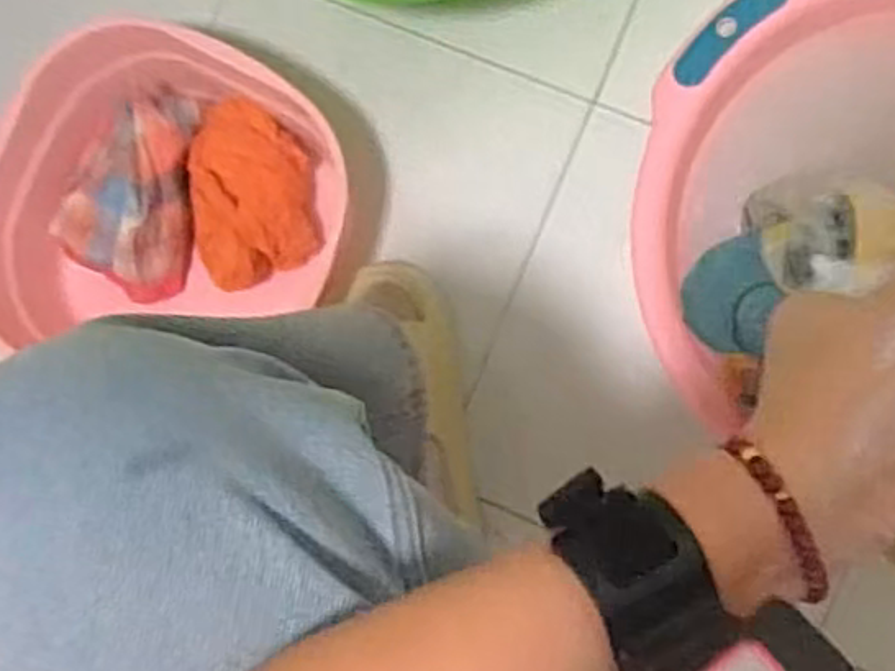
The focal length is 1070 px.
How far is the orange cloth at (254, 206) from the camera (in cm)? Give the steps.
Endpoints: (241, 95), (241, 290)
Physical size ≈ 14.6 cm
Size in the image = 290 − 95 = 195 px
Distance = focal length × physical size ÷ size in the image = 1070 × 14.6 ÷ 195 = 80.1 cm
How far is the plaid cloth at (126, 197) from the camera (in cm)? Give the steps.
Endpoints: (152, 92), (140, 304)
Physical size ≈ 15.6 cm
Size in the image = √((152 − 140)² + (304 − 92)²) = 212 px
Distance = focal length × physical size ÷ size in the image = 1070 × 15.6 ÷ 212 = 78.7 cm
